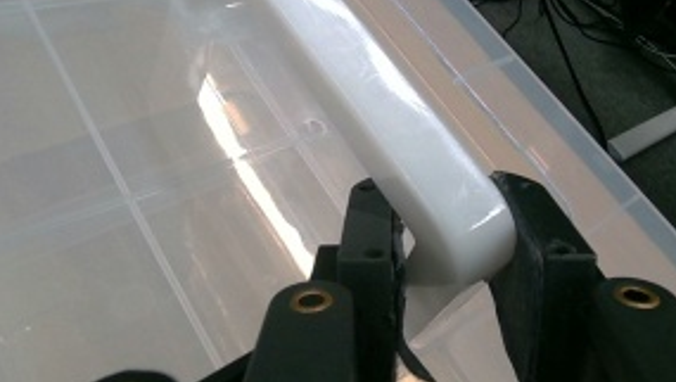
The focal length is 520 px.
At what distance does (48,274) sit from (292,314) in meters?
0.229

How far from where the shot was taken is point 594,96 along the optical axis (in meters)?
1.447

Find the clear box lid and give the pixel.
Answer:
(79, 131)

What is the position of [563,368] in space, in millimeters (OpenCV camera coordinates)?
(34, 27, 76)

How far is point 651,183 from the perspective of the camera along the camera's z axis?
130.2cm

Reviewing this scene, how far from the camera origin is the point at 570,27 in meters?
1.593

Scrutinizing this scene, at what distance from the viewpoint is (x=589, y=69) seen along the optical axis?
1.501 m

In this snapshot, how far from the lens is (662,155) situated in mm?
1366

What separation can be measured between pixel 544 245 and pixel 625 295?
1.3cm

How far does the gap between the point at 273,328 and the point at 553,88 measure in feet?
5.055

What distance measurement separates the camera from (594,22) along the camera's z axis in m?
1.629

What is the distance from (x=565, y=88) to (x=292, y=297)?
5.116 feet

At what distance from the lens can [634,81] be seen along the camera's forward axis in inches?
59.59

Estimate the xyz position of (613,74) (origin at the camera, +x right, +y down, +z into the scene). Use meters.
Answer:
(0.863, -0.365, 1.515)

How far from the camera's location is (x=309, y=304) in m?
0.073
